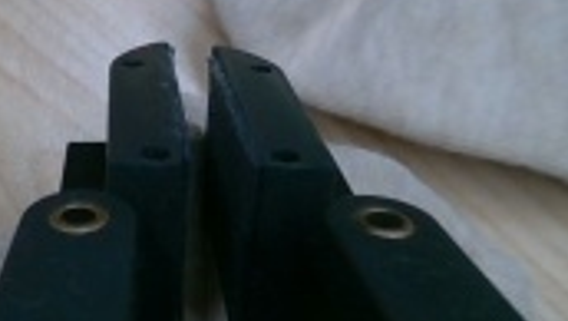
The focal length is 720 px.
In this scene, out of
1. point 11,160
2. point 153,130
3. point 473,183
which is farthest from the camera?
point 473,183

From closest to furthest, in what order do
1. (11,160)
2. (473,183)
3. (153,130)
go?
(153,130)
(11,160)
(473,183)

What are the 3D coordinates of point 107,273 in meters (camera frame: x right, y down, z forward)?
(-0.016, 0.010, 0.063)

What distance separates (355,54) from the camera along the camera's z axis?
0.13 meters

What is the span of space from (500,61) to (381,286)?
0.277 feet

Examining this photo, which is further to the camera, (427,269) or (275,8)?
(275,8)

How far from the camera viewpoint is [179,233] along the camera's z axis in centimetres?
7.8

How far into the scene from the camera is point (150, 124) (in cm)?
8.2

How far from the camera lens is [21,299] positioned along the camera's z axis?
59 mm

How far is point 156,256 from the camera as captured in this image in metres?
0.08

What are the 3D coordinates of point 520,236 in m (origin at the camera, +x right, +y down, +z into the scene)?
(0.042, 0.013, 0.145)

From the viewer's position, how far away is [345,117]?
14.2cm

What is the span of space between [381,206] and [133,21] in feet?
0.28

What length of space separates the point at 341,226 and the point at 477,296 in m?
0.01

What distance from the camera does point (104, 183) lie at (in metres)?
0.08

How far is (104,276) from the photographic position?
2.45 inches

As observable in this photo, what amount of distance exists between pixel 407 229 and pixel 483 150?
0.06 meters

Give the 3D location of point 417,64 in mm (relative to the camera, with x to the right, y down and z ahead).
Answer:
(23, -17, 135)

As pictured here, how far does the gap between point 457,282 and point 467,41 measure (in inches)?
3.18

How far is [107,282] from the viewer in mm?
62

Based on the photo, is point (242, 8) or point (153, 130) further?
point (242, 8)

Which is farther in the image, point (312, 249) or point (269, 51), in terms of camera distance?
point (269, 51)

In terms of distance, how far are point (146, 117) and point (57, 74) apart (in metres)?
0.06
